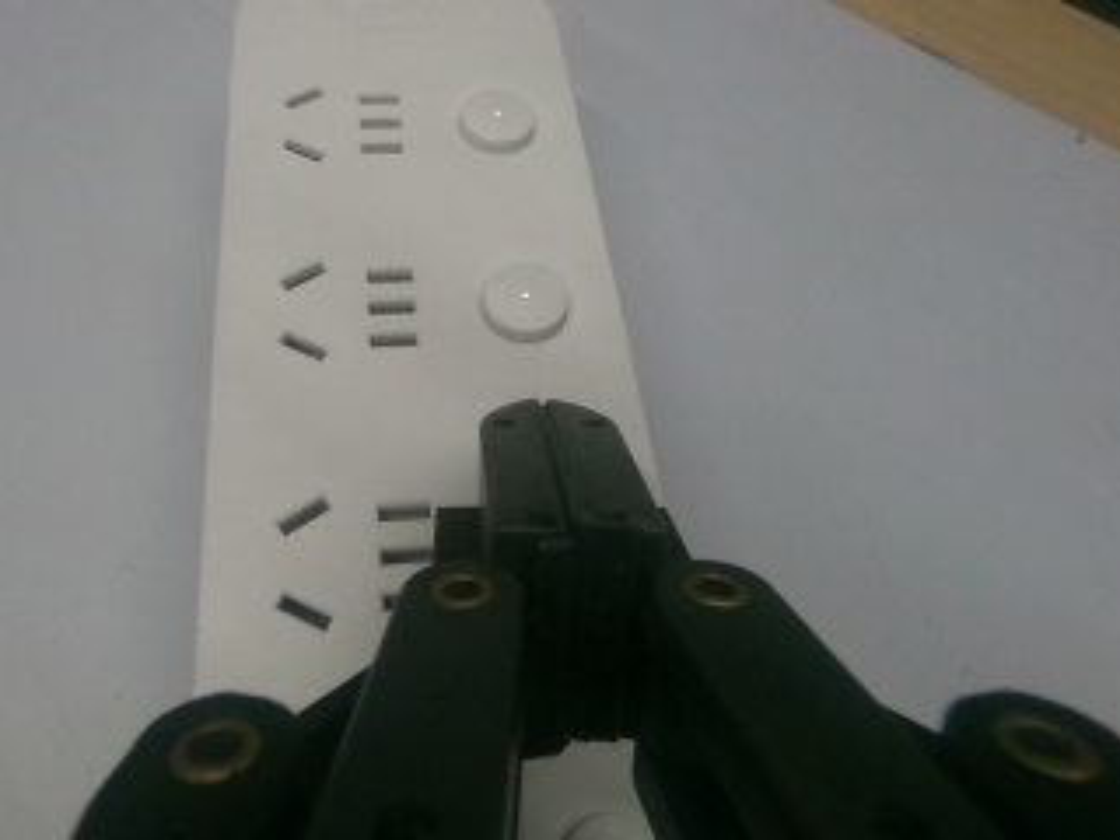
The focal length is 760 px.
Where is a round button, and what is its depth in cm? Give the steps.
Pixel: (523, 302)
Edge pixels: (481, 302), (568, 302)
Span in pixels = 568 - 481 = 87 px
Physical span ≈ 1.4 cm
Distance = focal length × physical span / span in pixels = 760 × 1.4 / 87 = 12.2 cm
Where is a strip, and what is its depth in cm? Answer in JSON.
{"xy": [400, 299], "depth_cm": 12.5}
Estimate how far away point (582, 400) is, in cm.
12.0
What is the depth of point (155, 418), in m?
0.15
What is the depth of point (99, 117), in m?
0.18
